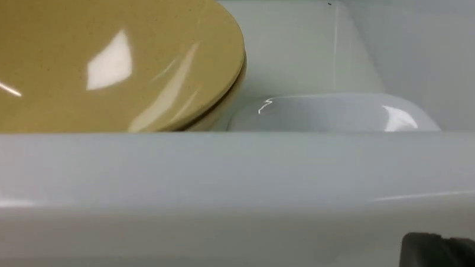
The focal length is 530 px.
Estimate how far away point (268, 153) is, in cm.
13.6
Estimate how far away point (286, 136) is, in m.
0.142
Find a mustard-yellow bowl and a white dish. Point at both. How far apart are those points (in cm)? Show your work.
Mustard-yellow bowl: pixel (40, 47), depth ≈ 37.0 cm
White dish: pixel (337, 112), depth ≈ 32.7 cm
Offset in the image plane ≈ 20.3 cm
Depth offset = 37.0 - 32.7 = 4.3 cm
Distance = sqrt(offset in the image plane^2 + depth offset^2) = sqrt(20.3^2 + 4.3^2) = 20.8 cm
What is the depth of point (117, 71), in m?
0.375
